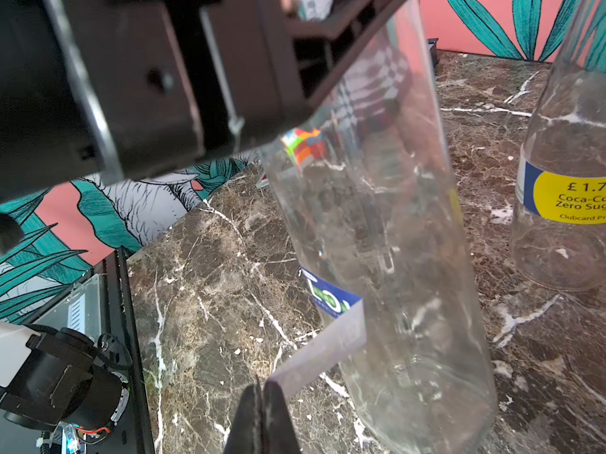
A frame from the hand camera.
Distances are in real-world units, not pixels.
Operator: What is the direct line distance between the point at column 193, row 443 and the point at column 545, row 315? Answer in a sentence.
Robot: The estimated distance from the point at column 545, row 315 to the point at column 193, row 443 is 360 mm.
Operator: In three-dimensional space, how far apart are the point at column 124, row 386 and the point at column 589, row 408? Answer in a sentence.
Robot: A string stretched from the point at column 124, row 386 to the point at column 589, row 408 would measure 459 mm.
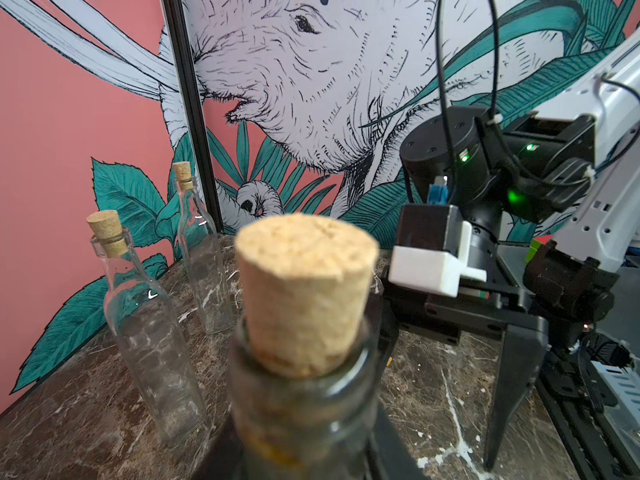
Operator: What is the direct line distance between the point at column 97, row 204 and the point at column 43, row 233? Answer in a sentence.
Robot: The estimated distance from the point at column 43, row 233 to the point at column 97, row 204 is 101 mm.
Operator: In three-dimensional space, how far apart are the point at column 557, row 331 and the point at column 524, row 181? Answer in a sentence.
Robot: A string stretched from the point at column 557, row 331 to the point at column 524, row 181 would measure 303 mm.
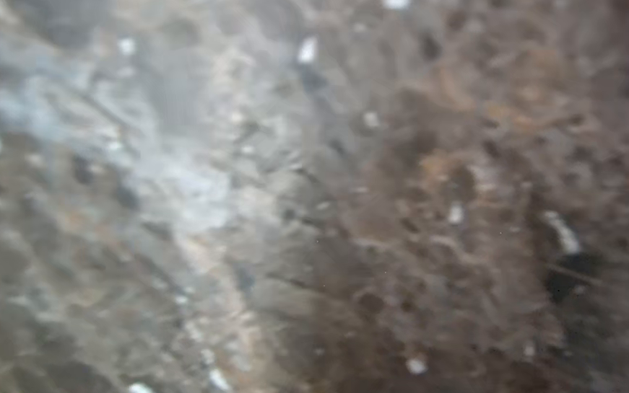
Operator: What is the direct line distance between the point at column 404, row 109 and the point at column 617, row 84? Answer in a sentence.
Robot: The estimated distance from the point at column 617, row 84 to the point at column 404, row 109 is 29 mm.
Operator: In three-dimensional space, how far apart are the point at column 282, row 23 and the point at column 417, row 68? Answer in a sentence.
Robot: A string stretched from the point at column 282, row 23 to the point at column 417, row 68 would measure 19 mm.
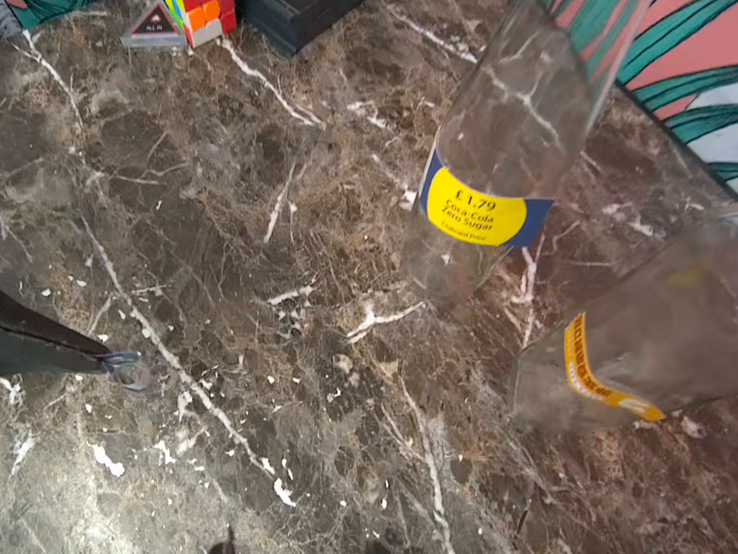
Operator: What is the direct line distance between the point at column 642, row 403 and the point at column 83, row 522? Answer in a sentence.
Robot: The estimated distance from the point at column 83, row 522 to the point at column 642, row 403 is 351 mm.
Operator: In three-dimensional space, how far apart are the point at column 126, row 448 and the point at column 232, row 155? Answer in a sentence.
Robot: A string stretched from the point at column 126, row 448 to the point at column 232, row 155 would measure 264 mm.
